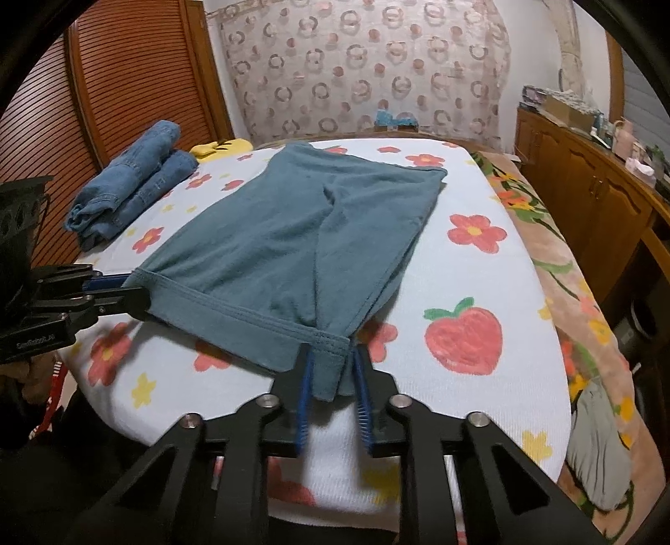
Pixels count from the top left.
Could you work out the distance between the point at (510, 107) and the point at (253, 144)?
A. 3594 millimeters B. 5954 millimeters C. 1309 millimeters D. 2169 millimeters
D

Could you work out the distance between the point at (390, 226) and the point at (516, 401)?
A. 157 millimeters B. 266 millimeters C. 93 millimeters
A

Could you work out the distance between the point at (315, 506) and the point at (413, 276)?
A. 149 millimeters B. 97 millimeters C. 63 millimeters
A

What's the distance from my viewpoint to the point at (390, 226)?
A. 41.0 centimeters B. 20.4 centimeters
B

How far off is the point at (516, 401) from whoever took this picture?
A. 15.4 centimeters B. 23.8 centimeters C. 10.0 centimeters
C

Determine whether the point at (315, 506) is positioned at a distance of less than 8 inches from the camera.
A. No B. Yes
B

